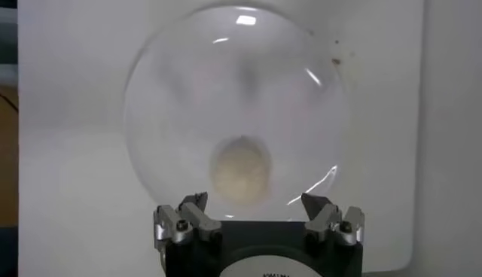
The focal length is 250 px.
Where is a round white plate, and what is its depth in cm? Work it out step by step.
Location: (166, 98)
Edge pixels: (124, 111), (349, 114)
Size in the image = sqrt((349 - 124)**2 + (114 - 111)**2) = 225 px
Real size ~ 33.4 cm
Depth = focal length * real size / size in the image = 250 * 33.4 / 225 = 37.1 cm
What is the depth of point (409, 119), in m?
0.41
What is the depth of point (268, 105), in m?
0.38
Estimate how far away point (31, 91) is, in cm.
32.9
